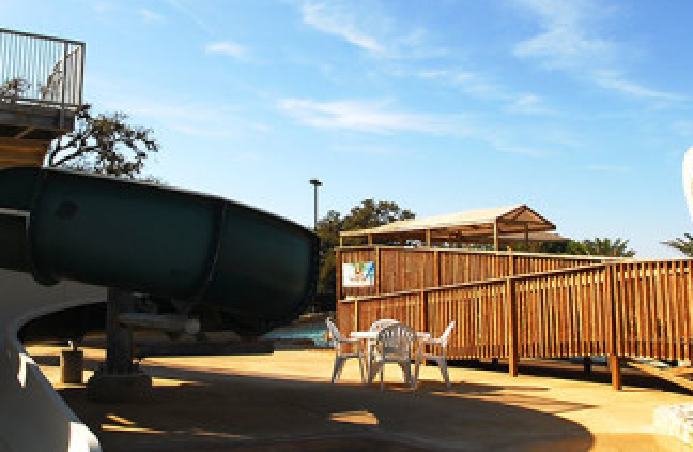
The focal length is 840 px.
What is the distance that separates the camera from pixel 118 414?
27.9ft

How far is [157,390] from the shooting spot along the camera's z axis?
10428 millimetres

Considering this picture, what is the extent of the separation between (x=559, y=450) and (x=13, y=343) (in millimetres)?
5846

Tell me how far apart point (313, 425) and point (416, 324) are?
8.24m

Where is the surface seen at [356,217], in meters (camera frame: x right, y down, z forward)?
(0.45, -0.61, 50.01)

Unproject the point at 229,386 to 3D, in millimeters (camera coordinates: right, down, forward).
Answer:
(-1570, 2091, 11237)

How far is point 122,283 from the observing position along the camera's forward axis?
24.3 feet

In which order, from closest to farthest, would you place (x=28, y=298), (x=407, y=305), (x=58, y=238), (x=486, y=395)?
(x=58, y=238) < (x=486, y=395) < (x=28, y=298) < (x=407, y=305)

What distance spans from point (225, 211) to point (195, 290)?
2.47ft

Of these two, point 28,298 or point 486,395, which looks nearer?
point 486,395

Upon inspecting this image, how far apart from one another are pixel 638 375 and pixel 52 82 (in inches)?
396

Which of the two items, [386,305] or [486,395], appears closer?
[486,395]

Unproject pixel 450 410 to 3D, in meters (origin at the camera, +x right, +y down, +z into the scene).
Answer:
(1.07, 1.91, 9.18)

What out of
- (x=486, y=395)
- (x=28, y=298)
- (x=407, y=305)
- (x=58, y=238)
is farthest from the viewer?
(x=407, y=305)

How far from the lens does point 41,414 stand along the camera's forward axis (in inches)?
289

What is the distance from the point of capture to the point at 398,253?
18571 mm

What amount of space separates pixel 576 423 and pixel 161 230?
4.40 meters

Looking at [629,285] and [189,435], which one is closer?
[189,435]

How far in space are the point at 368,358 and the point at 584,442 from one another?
420 cm

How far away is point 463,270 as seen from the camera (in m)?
17.3

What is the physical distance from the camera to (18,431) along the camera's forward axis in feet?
24.5

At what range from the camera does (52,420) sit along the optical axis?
7.07 meters

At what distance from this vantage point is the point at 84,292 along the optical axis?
42.9 feet
